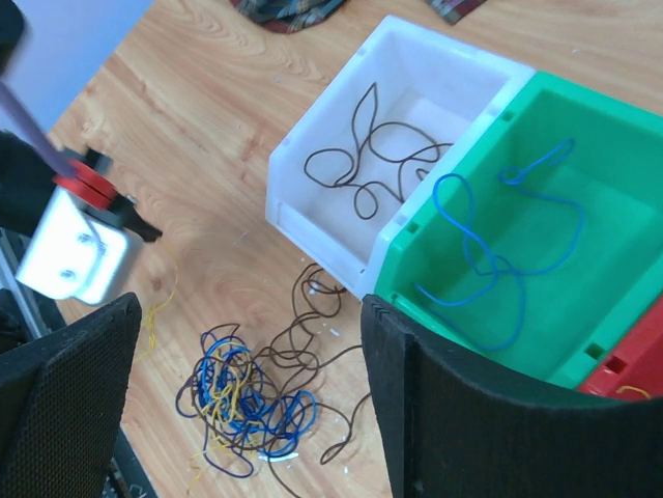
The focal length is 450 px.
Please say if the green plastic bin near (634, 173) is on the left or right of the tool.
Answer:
That's right.
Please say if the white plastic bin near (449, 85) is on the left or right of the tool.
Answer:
That's right.
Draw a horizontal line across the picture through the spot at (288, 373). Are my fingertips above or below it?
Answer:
The fingertips appear above the spot at (288, 373) in the picture.
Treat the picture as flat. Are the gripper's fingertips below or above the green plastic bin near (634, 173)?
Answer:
In the picture, the gripper's fingertips are below the green plastic bin near (634, 173).
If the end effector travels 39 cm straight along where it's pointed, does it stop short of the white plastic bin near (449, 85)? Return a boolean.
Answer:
False
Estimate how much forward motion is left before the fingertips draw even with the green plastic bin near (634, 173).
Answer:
130 mm or so.
